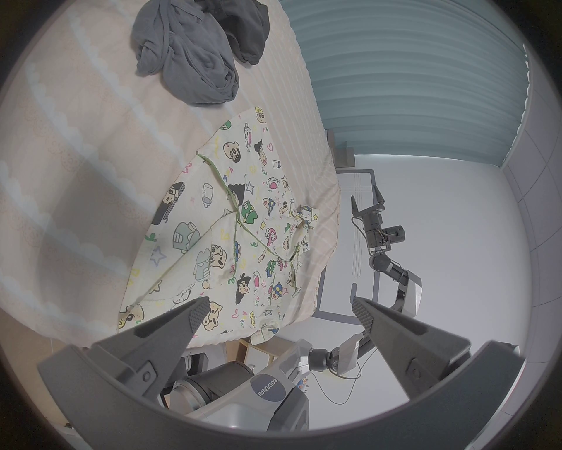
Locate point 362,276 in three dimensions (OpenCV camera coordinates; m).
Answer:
(0.623, 0.389, 1.035)

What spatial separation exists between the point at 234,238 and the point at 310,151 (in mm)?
676

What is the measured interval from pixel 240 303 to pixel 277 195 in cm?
28.8

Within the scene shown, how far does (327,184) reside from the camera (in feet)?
3.19

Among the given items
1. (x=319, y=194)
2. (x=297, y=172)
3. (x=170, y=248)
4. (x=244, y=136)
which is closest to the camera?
(x=170, y=248)

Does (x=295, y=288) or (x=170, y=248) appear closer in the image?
(x=170, y=248)

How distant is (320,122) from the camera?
993 millimetres

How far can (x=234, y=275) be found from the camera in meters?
0.27

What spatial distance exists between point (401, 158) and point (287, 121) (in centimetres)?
167.6

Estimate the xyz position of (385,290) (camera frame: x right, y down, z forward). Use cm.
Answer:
(76.9, 48.1, 92.3)

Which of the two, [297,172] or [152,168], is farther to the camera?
[297,172]

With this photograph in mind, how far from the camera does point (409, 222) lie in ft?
3.49

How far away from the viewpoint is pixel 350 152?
63.36 inches

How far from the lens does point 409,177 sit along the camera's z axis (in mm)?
1232

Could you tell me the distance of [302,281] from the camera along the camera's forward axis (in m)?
0.69

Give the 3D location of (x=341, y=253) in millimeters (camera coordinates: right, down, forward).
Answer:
(499, 230, 1171)

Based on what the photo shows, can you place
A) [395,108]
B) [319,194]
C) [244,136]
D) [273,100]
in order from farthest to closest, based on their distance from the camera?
[395,108] > [319,194] > [273,100] > [244,136]

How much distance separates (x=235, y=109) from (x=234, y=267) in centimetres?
31.1

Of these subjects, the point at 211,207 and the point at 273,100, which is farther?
the point at 273,100

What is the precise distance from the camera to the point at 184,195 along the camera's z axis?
183mm

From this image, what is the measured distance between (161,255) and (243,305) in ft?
0.66

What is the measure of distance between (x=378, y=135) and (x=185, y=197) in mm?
1898

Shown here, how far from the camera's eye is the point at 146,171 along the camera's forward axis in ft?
0.44
